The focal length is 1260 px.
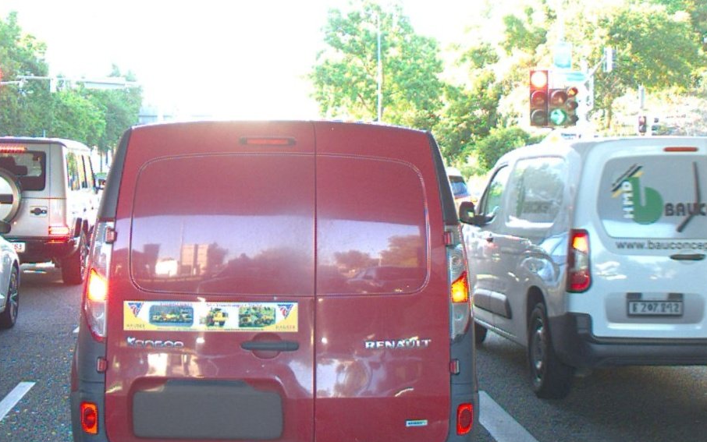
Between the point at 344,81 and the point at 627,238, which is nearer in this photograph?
the point at 627,238

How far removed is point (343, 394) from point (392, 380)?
0.20 metres

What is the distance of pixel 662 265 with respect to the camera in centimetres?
833

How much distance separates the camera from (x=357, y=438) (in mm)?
5104

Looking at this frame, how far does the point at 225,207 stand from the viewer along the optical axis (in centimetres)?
507

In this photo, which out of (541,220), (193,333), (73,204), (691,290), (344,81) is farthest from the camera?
(344,81)

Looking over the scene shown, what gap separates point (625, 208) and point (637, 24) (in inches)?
2518

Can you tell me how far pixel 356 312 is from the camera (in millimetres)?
5113

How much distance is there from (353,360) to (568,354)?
3.91 meters

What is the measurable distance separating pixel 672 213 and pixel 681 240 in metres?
0.17

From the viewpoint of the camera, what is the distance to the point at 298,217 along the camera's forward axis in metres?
5.09

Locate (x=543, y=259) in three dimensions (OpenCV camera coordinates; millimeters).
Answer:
(1378, 266, 9258)

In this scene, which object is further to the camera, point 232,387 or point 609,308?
point 609,308

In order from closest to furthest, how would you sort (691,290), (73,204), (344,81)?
(691,290), (73,204), (344,81)

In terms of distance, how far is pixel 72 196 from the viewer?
17141 millimetres

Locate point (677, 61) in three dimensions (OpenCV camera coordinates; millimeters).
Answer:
(18064, -8497, 71298)

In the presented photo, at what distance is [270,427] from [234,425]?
15cm

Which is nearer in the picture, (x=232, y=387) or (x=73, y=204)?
(x=232, y=387)

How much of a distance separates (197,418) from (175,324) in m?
0.37

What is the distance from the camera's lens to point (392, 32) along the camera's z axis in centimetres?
7566

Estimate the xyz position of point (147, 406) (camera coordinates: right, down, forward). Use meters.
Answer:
(-0.81, 0.70, 4.95)

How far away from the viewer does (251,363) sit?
5.05 meters

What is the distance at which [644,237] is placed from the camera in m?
8.36
